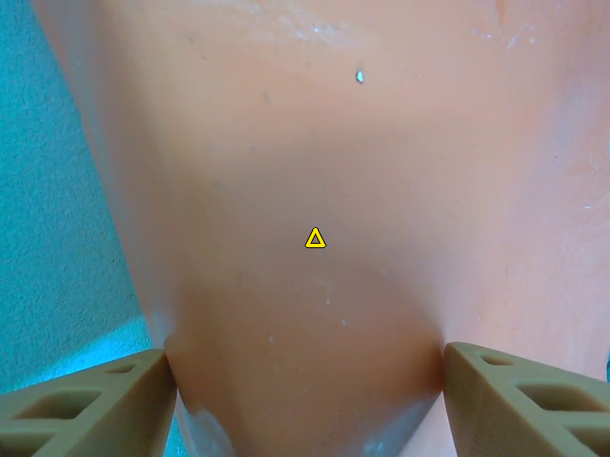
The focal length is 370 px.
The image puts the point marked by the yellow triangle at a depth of 7.8 cm.
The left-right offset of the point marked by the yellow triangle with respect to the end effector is 0.2 cm to the right.
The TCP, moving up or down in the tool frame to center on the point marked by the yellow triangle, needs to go 3.6 cm up.
